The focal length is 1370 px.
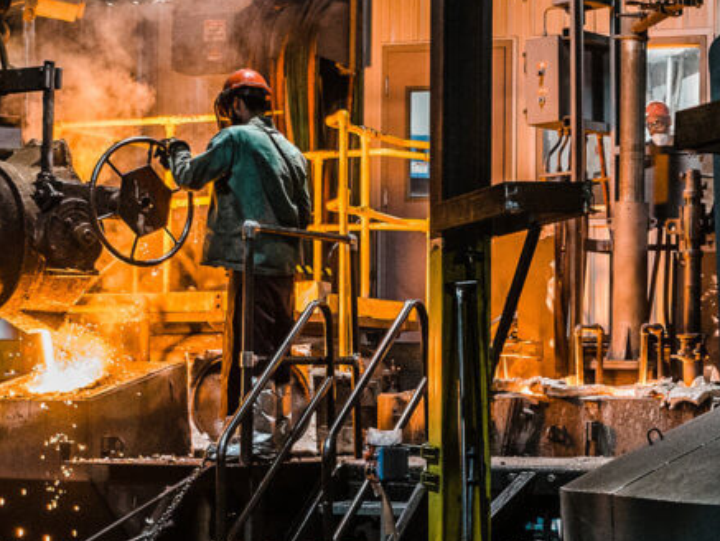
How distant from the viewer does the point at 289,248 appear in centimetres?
807

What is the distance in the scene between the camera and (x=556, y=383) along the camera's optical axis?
10.4 m

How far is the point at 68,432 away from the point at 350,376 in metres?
1.81

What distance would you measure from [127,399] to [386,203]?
244 inches

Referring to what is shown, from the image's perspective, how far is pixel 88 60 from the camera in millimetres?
14755

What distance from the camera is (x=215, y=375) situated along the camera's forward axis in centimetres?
1065

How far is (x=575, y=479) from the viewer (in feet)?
22.6

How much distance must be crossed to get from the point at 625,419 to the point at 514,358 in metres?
2.60

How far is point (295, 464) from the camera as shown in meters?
7.92

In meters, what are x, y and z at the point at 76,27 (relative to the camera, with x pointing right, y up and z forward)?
(-3.10, 2.67, 14.87)

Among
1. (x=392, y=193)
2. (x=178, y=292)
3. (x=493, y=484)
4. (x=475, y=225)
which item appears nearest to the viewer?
(x=475, y=225)

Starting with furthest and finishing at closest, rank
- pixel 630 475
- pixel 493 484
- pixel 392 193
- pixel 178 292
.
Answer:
pixel 392 193 → pixel 178 292 → pixel 493 484 → pixel 630 475

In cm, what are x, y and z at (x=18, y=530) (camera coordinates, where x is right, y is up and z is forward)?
(-213, -163, 844)

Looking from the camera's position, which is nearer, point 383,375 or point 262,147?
point 262,147

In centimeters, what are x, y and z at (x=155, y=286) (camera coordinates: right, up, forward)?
(-185, -14, 1234)

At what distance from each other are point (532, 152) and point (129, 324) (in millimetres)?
5188

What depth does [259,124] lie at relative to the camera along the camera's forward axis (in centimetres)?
822

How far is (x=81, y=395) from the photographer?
27.8 feet

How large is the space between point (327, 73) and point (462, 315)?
10.1m

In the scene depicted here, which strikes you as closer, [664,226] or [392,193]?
[664,226]

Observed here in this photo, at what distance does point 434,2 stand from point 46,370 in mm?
5180

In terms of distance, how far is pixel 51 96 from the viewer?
804 centimetres

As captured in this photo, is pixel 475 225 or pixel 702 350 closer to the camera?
pixel 475 225
